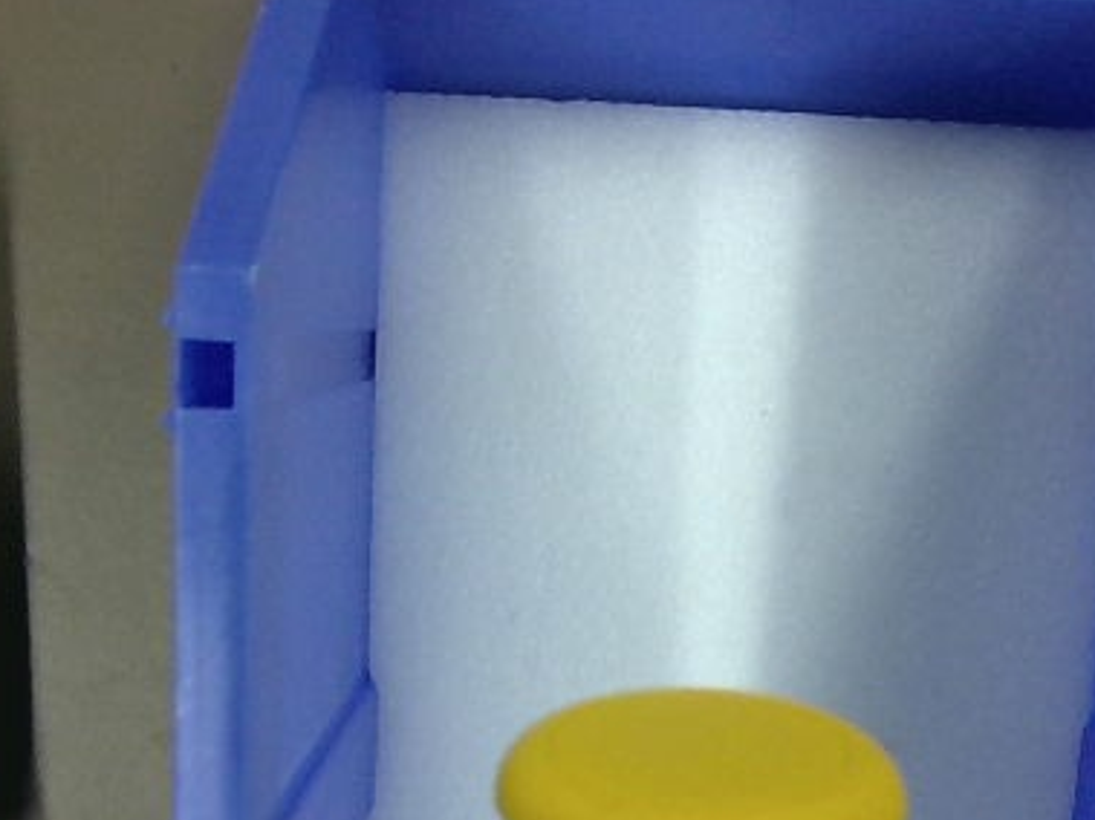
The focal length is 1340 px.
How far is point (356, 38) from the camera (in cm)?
26.4
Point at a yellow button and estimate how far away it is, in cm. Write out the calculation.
Position in the image: (697, 804)
Endpoints: (498, 805), (905, 805)
Span in pixels = 905 - 498 = 407 px
True span ≈ 4.3 cm
Depth = focal length × true span / span in pixels = 1340 × 4.3 / 407 = 14.2 cm
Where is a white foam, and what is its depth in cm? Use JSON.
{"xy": [749, 405], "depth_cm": 30.9}
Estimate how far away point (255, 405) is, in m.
0.207
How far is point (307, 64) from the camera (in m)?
0.230
